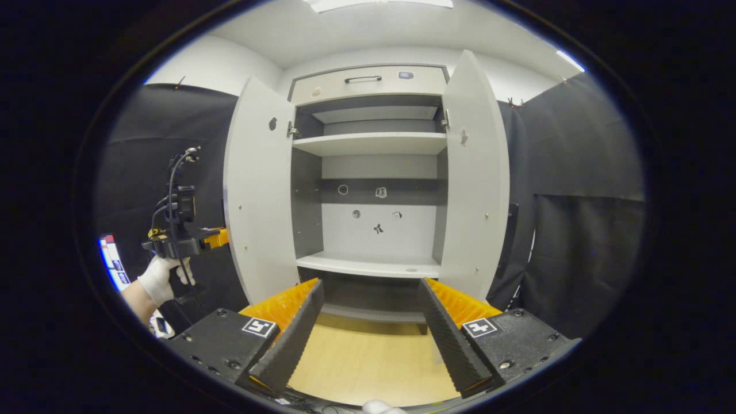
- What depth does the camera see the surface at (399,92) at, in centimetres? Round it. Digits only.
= 44
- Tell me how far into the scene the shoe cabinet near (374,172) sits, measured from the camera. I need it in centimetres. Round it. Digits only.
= 82
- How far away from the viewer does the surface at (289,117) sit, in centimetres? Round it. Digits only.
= 50
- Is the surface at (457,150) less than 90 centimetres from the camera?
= yes
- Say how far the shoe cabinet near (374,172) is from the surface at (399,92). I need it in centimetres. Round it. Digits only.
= 44
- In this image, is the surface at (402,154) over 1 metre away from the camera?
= no
